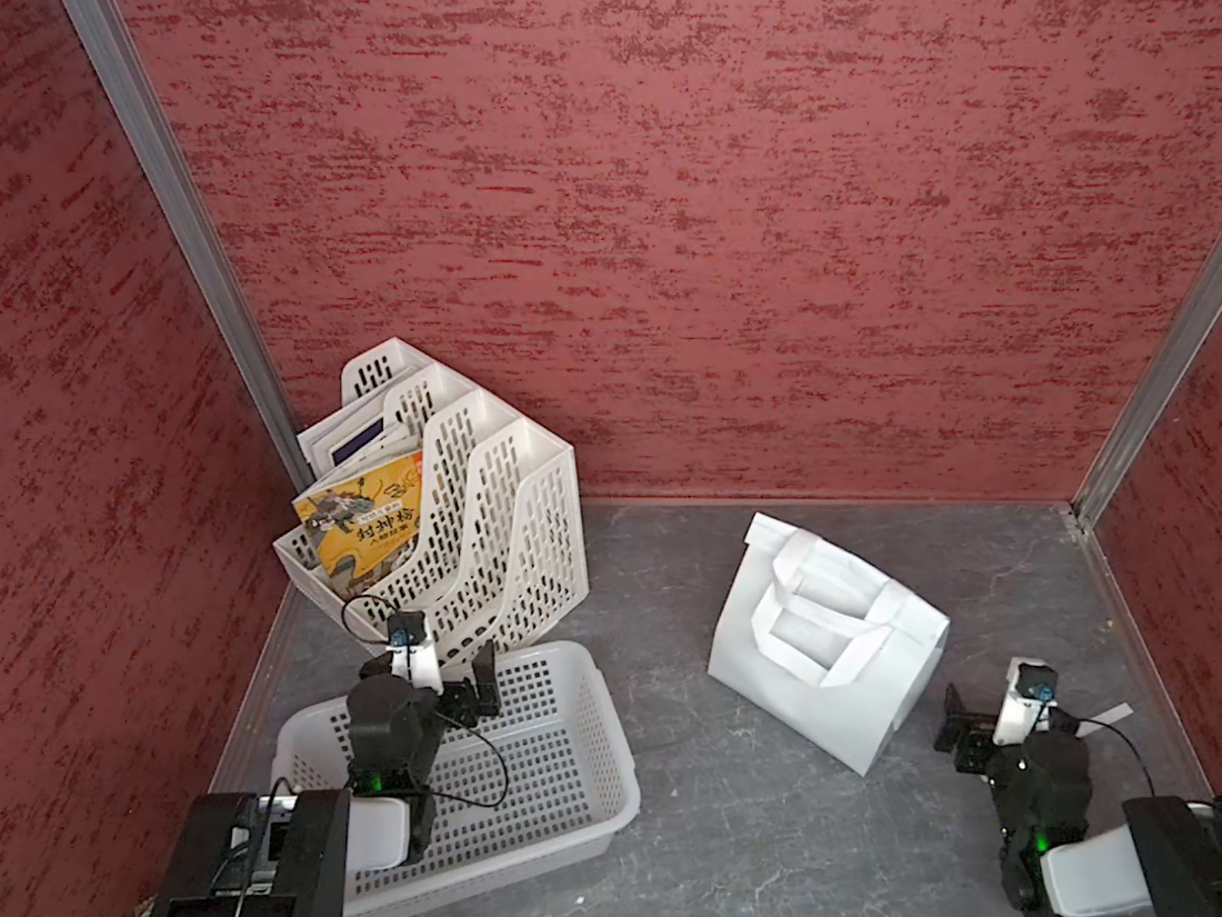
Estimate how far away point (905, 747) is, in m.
0.977
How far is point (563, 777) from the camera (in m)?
0.930
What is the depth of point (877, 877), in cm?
87.8
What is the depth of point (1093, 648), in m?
1.077
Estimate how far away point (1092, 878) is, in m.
0.634
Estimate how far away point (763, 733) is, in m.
0.995
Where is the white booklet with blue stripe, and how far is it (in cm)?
(346, 450), 95.1 cm
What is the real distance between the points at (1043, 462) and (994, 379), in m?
0.200
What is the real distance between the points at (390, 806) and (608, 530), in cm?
60.1
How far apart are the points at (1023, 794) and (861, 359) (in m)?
0.599
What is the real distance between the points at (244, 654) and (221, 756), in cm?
14.1
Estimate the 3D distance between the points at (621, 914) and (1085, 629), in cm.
72.3
